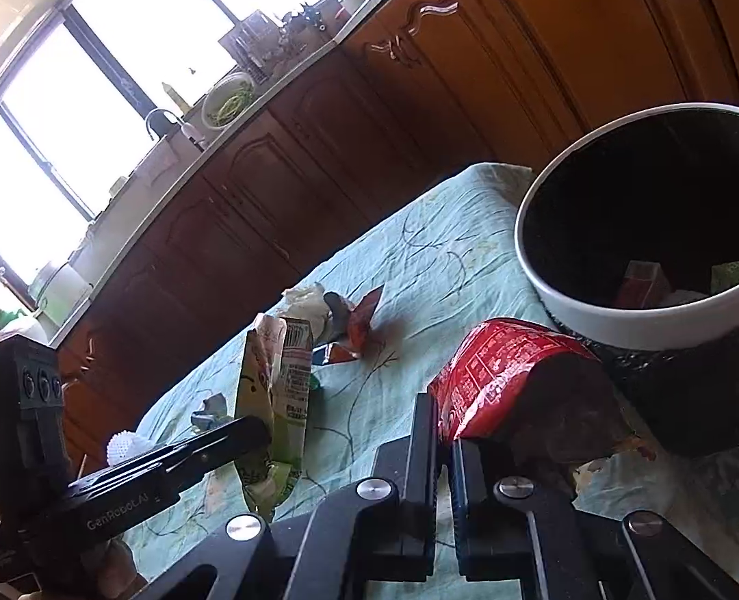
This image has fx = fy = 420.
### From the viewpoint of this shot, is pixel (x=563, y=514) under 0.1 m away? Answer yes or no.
Yes.

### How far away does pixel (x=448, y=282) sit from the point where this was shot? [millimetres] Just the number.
338

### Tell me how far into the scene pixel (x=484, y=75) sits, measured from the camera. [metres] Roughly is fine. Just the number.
0.87

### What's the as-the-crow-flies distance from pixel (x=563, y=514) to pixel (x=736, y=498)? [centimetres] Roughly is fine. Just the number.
33

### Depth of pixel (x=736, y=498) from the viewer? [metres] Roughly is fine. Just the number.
0.22

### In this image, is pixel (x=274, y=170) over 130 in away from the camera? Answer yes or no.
No.

